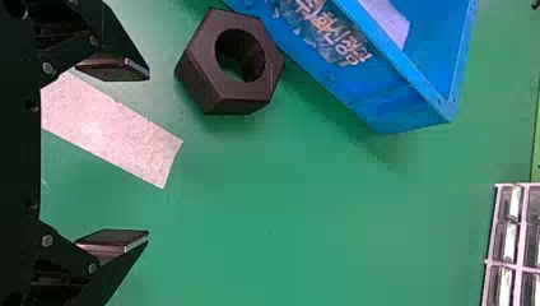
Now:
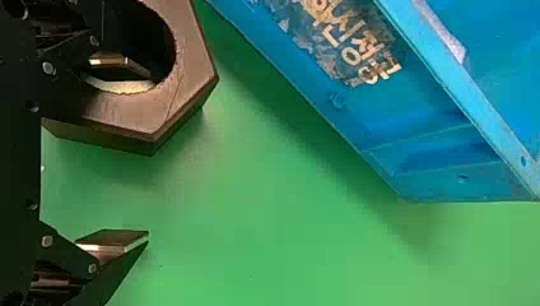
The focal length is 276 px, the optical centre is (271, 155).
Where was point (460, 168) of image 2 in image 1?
[408, 110]
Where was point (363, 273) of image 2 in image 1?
[358, 182]
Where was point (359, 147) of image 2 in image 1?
[348, 104]
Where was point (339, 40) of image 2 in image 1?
[334, 40]
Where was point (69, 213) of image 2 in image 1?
[201, 163]
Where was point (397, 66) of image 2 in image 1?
[370, 55]
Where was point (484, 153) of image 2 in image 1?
[420, 100]
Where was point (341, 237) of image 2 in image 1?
[343, 162]
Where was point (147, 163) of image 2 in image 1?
[232, 130]
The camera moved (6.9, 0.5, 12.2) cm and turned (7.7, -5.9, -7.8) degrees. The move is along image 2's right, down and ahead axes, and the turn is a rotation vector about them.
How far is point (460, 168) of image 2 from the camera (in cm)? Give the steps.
Match in image 1: (408, 110)
Lens distortion: small
Corrected for the turn = (408, 110) rotated by (-7.7, 5.9, 7.8) degrees = (447, 168)
Disparity in x = 447 - 460 = -13 px
Pixels from centre = 447 - 271 = 176 px
Depth = (focal length × move right - pixels from centre × move ahead) / disparity = (276 × 6.9 - 176 × 12.2) / (-13) = (1904.4 - 2147.2) / (-13) = -242.8 / (-13) = 18.7 cm
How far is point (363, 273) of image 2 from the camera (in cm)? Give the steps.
Match in image 1: (358, 182)
Lens distortion: small
Corrected for the turn = (358, 182) rotated by (-7.7, 5.9, 7.8) degrees = (386, 236)
Disparity in y = 236 - 273 = -37 px
Pixels from centre = 236 - 155 = 81 px
Depth = (focal length × move down - pixels from centre × move ahead) / disparity = (276 × 0.5 - 81 × 12.2) / (-37) = (138 - 988.2) / (-37) = -850.2 / (-37) = 23.0 cm
